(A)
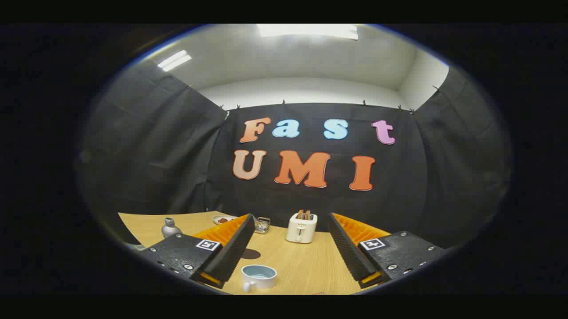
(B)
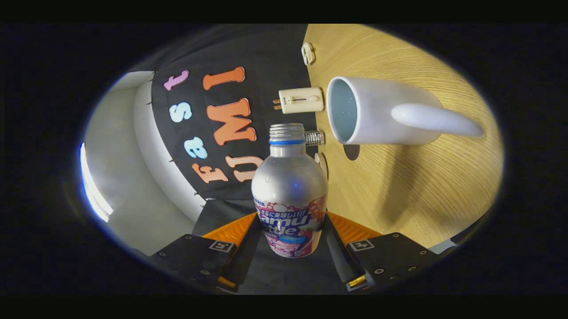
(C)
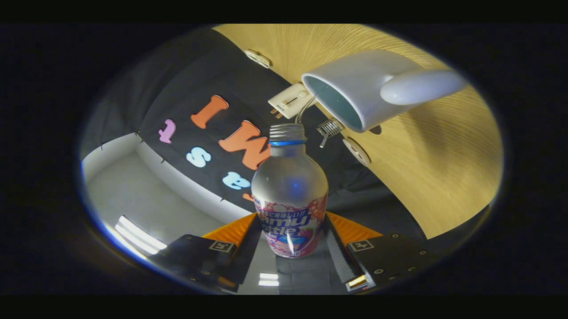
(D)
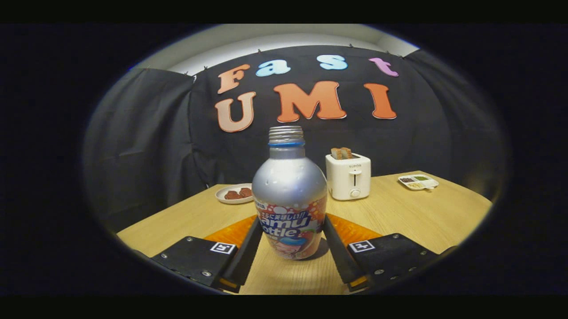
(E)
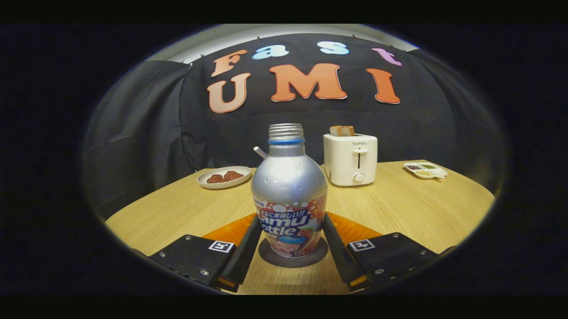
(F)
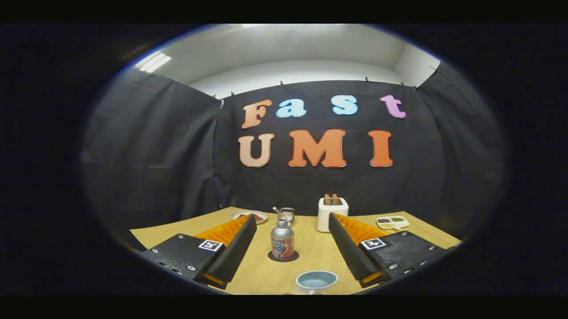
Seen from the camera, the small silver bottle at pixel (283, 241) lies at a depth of 36.1 centimetres.
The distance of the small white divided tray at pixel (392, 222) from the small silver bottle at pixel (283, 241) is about 58.6 centimetres.
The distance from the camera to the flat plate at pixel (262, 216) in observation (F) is 80.5 centimetres.
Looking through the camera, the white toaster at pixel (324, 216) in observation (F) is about 56.0 centimetres away.
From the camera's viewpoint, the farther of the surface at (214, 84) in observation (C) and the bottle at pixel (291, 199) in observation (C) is the surface at (214, 84) in observation (C).
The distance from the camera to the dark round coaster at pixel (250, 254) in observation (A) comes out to 46.0 centimetres.
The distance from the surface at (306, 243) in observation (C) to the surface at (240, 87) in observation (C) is 88.0 centimetres.
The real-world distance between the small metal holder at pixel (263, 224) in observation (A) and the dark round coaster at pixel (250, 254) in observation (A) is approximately 28.9 centimetres.
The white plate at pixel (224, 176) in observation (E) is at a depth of 52.3 centimetres.
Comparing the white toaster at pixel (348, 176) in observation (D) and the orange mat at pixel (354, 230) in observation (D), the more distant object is the white toaster.
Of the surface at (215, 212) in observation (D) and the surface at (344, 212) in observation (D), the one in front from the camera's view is the surface at (344, 212) in observation (D).
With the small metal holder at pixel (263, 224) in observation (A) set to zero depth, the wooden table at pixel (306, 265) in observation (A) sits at -35.5 centimetres.
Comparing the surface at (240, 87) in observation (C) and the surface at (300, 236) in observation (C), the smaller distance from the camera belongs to the surface at (300, 236) in observation (C).
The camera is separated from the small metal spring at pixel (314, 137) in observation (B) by 64.7 centimetres.
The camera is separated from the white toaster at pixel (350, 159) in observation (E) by 35.9 centimetres.
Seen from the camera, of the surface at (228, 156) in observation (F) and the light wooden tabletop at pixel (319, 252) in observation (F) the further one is the surface at (228, 156) in observation (F).
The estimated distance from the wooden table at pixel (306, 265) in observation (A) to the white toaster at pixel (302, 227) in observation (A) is 22.7 centimetres.
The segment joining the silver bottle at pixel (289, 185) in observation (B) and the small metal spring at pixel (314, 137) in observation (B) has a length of 58.4 centimetres.
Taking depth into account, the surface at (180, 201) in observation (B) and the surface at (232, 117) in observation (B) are 170.0 centimetres apart.
